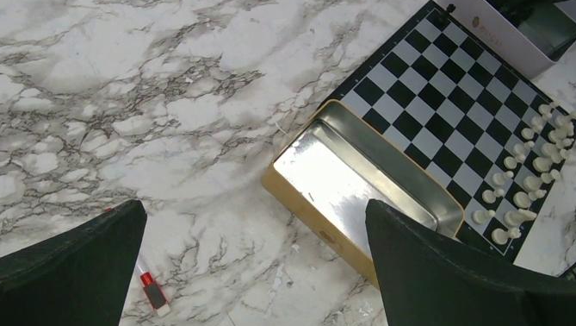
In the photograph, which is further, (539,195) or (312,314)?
(539,195)

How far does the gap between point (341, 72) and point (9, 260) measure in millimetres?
450

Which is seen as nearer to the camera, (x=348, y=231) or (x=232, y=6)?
(x=348, y=231)

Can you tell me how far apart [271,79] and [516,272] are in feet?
1.322

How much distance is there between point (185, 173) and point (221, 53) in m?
0.163

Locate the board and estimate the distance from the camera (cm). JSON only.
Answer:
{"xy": [455, 97], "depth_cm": 50.3}

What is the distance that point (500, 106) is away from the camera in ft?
1.699

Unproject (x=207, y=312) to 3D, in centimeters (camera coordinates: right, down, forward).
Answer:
(-7.5, 13.9, 34.3)

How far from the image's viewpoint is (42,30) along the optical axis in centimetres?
40.2

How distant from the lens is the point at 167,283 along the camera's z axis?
34.3 centimetres

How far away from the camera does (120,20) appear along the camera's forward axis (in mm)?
433

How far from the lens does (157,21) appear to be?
44.6 centimetres

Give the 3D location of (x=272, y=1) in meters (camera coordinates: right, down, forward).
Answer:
(-0.022, -0.220, 0.506)

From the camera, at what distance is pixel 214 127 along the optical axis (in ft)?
1.358

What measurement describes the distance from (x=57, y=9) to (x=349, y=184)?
1.297ft

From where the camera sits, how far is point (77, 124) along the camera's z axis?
375 mm

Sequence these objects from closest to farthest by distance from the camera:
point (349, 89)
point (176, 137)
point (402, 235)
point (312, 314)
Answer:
point (402, 235) → point (312, 314) → point (176, 137) → point (349, 89)

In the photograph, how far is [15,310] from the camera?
0.231ft
